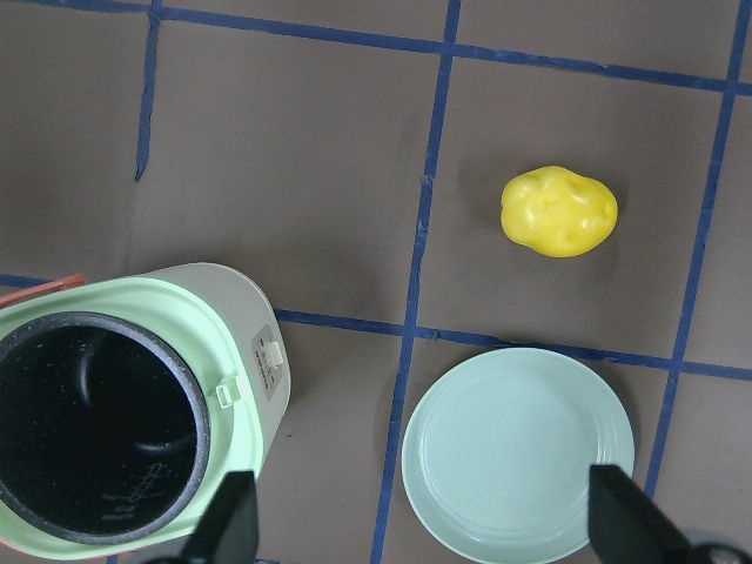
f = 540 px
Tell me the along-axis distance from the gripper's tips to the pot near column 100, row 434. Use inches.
approx. 8.5 in
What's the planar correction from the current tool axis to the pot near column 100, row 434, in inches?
left by 8.2 in and down by 2.7 in
